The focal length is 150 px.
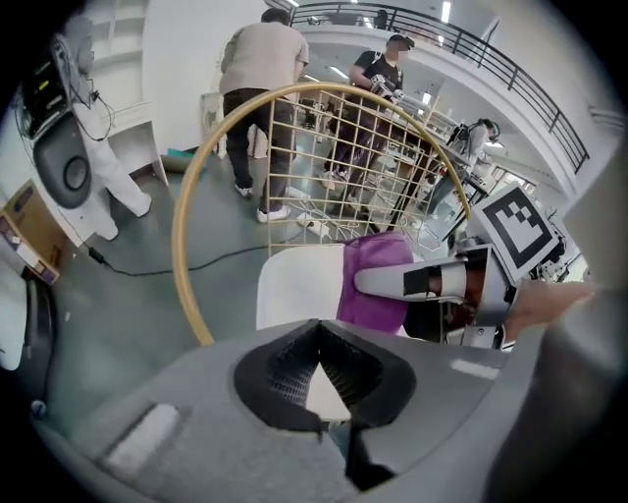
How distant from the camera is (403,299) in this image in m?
0.11

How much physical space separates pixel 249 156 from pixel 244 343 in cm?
205.0

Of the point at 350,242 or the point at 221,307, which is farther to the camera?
the point at 221,307

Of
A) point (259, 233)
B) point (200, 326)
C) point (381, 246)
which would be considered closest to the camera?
point (200, 326)

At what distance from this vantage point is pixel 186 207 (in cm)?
10.1

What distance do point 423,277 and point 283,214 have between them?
989 mm

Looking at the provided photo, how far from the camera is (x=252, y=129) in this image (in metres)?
1.33

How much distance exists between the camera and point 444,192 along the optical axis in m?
1.38

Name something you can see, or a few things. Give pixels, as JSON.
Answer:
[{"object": "seat", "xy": [295, 286]}]

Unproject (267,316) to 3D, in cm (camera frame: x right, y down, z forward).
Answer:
(-6.2, 8.6, 17.4)

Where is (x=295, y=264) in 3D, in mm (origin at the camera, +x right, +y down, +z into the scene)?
(-34, 26, 248)

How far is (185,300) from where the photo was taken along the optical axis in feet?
0.31

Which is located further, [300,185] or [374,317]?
[300,185]

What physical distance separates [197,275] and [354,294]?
75.7cm

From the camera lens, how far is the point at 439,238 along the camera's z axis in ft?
4.60

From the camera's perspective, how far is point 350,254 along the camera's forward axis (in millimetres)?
176

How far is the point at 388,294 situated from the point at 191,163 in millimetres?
213

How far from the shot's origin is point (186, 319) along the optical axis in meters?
0.48
